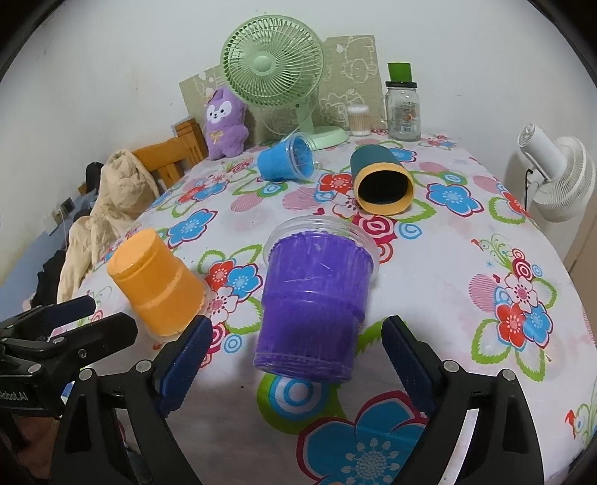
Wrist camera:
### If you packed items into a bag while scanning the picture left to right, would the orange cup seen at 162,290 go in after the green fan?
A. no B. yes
A.

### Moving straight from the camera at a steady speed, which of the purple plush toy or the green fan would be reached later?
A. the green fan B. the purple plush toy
B.

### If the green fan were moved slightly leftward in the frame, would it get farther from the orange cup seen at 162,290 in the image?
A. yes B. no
B.

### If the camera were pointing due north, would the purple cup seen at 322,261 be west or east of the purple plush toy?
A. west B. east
B.

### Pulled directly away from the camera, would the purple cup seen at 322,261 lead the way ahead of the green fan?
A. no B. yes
A.

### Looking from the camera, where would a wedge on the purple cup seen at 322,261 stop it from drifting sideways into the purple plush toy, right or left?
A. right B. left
B.

